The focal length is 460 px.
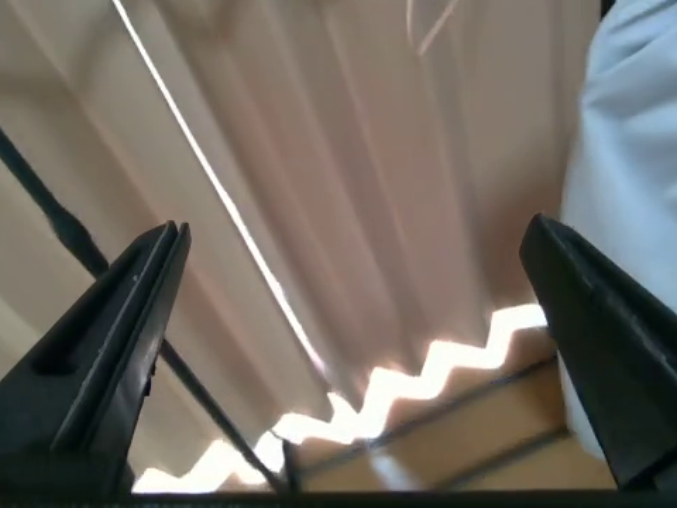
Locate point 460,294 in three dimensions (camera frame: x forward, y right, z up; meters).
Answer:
(1.046, 0.272, -0.091)

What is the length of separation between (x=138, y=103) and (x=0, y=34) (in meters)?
0.17

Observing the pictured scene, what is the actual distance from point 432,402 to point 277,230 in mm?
608

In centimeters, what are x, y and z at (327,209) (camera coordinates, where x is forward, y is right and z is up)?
(83.2, -2.1, 8.0)

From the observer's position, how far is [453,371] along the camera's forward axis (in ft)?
3.80

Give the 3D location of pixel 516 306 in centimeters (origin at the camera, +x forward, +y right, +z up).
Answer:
(112.2, 42.6, -12.7)

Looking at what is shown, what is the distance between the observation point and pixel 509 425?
1.02 meters

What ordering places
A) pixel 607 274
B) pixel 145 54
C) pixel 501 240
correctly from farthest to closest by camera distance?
pixel 501 240 > pixel 145 54 > pixel 607 274

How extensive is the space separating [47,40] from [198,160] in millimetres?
239

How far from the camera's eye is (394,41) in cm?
70.4

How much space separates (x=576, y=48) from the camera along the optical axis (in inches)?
31.60

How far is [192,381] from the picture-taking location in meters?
0.71

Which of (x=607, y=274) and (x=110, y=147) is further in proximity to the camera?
(x=110, y=147)

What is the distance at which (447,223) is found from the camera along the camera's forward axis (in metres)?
0.93

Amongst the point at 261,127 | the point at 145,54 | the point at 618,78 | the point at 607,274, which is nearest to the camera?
the point at 607,274

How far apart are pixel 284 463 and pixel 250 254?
56.9 centimetres

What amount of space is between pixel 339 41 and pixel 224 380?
0.71 meters

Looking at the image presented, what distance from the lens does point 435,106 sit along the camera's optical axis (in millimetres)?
788

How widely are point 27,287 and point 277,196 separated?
431mm

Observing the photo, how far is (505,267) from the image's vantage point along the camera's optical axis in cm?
104.3

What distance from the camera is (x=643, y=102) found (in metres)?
0.34

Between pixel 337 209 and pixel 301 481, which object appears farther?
pixel 301 481

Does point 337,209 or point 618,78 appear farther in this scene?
point 337,209
